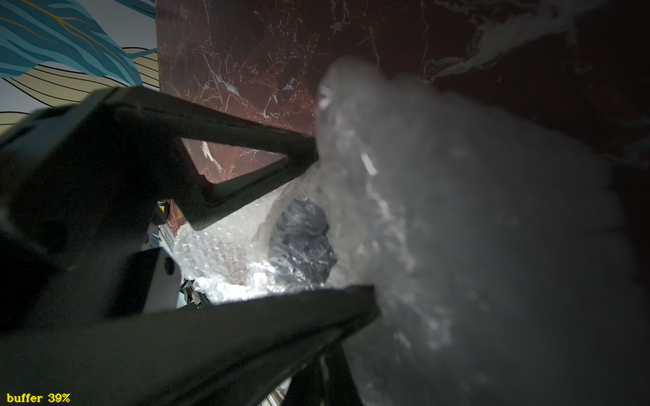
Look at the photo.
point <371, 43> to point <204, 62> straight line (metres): 0.255
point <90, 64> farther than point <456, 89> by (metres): 0.298
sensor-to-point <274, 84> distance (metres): 0.214
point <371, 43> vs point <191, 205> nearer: point <191, 205>
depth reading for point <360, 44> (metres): 0.152
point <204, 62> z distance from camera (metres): 0.303
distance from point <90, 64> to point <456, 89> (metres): 0.601
